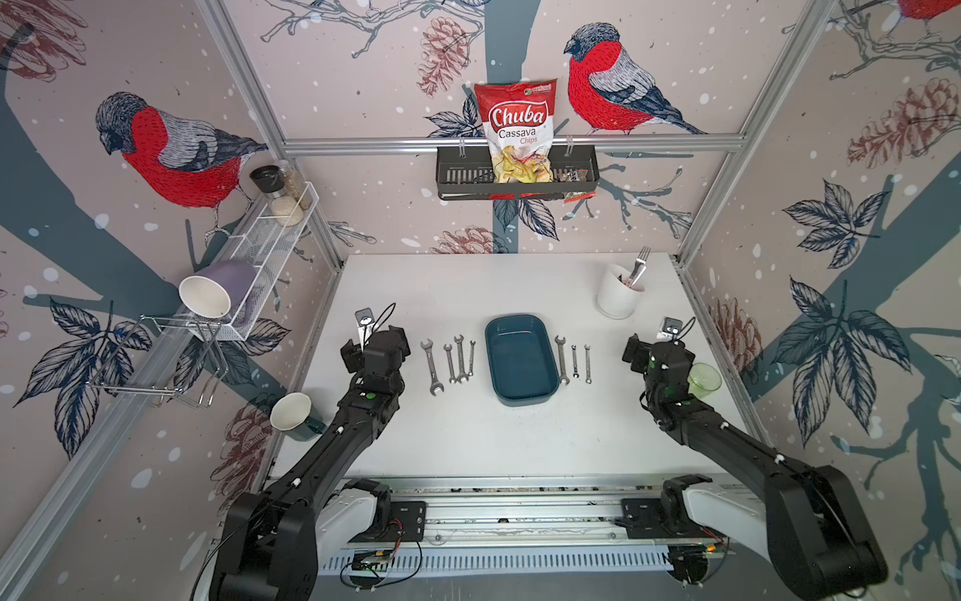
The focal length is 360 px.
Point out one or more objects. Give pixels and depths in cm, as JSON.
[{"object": "medium silver wrench", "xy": [559, 341], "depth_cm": 103.3}, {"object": "thin silver wrench", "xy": [472, 372], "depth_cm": 97.2}, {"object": "teal plastic storage box", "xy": [520, 351], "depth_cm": 100.3}, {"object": "large silver wrench", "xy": [436, 386], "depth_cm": 94.0}, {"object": "silver fork", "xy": [641, 261], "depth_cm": 105.4}, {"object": "purple mug white inside", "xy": [233, 286], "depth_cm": 61.7}]
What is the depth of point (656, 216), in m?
1.189
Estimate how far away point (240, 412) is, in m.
0.823
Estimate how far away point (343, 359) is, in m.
0.752
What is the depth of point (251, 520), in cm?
40.4
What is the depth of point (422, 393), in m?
0.930
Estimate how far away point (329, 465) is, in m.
0.484
